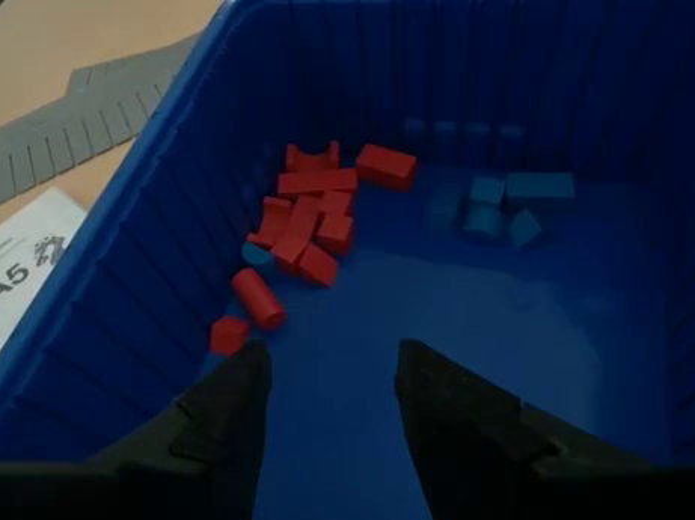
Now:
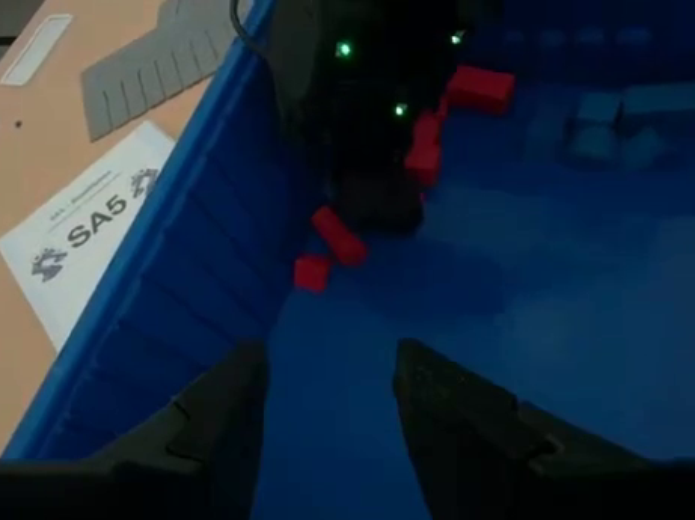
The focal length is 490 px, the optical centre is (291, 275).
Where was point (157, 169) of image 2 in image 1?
[65, 233]
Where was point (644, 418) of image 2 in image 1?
hidden
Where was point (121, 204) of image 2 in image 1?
[22, 272]
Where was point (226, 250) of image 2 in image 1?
[133, 324]
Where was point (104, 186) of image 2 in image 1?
[5, 253]
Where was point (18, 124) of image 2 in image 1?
out of view
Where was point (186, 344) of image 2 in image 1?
[88, 424]
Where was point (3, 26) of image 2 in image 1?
out of view
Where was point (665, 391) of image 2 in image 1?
hidden
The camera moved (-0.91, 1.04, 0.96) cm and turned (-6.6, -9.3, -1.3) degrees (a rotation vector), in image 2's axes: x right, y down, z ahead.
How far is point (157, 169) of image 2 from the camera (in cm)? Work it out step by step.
Same point in image 1: (65, 233)
Lens distortion: small
Corrected for the turn = (65, 233) rotated by (6.6, 9.3, 1.3) degrees = (154, 175)
Disparity in y = 175 - 169 = 6 px, too small to triangulate
Estimated depth ≈ 63.1 cm
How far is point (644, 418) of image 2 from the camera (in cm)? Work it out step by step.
Same point in image 1: hidden, so can't triangulate
Estimated depth ≈ 34.4 cm
